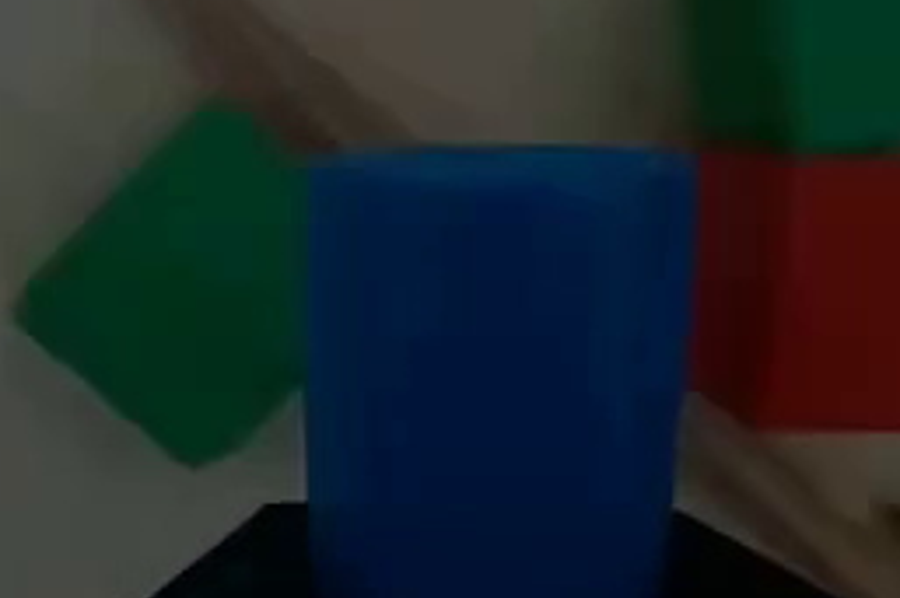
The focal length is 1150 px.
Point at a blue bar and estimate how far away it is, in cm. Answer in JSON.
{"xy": [499, 257], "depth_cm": 7.7}
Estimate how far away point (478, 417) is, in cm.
8.0
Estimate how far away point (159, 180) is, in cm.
13.2
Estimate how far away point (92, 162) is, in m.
0.146
